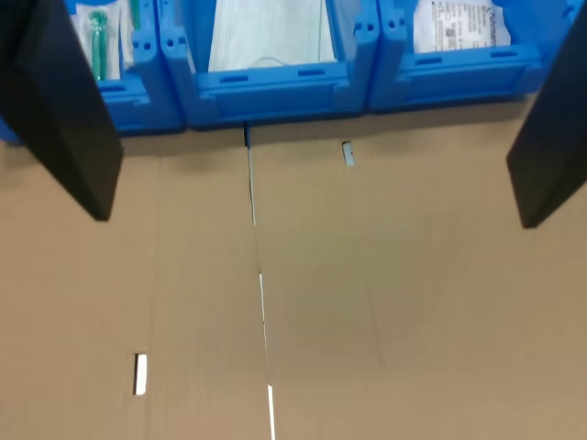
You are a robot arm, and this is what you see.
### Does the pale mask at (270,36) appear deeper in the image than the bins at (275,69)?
yes

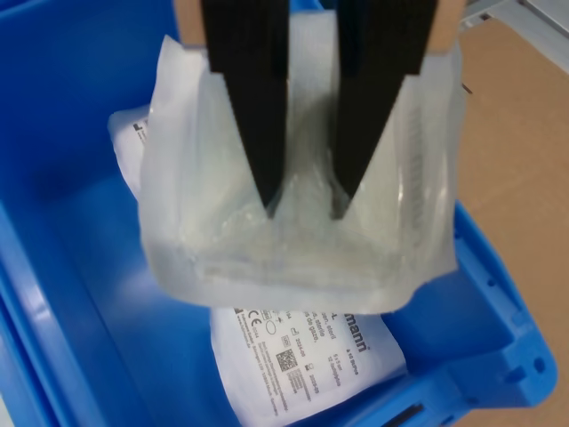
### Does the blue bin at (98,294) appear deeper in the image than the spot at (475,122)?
no

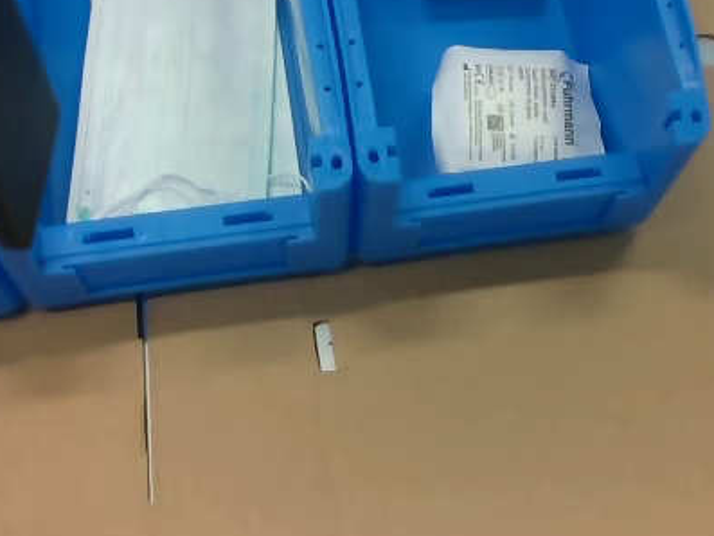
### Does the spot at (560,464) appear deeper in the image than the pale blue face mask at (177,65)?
no

